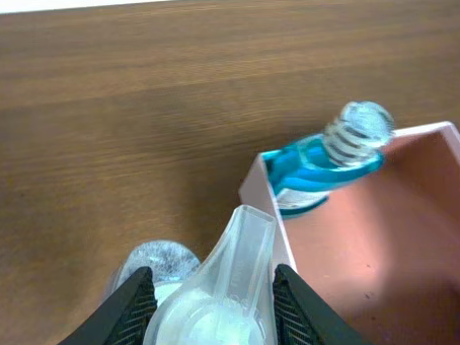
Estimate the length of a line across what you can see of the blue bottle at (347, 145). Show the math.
Actual span ≈ 9.8 cm
Edges: (274, 189), (392, 119)
Apparent span = √((392 − 274)² + (189 − 119)²) = 137 px
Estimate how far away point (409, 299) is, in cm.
32.4
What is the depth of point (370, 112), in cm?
19.3
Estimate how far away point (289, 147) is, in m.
0.235
